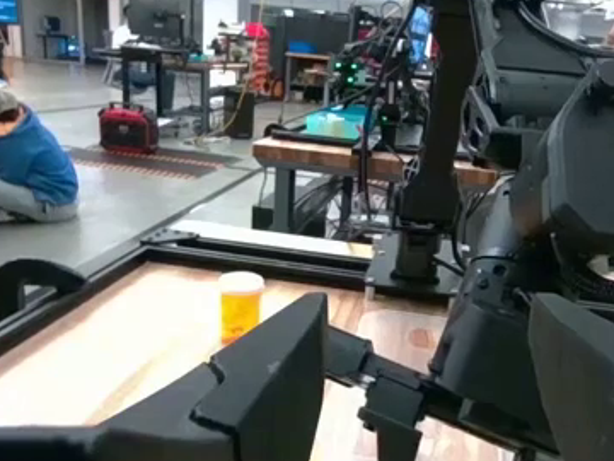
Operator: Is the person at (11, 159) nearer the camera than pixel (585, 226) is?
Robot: no
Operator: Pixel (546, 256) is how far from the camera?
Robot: 23.8 centimeters
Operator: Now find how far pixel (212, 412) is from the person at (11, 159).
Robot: 370.9 centimeters
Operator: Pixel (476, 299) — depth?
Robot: 24.2 centimeters
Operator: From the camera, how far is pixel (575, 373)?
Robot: 8.1 centimeters
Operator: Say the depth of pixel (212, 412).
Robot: 6.5 centimeters
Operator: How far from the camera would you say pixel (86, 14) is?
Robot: 531.7 centimeters
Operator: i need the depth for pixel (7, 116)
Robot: 334.9 centimeters
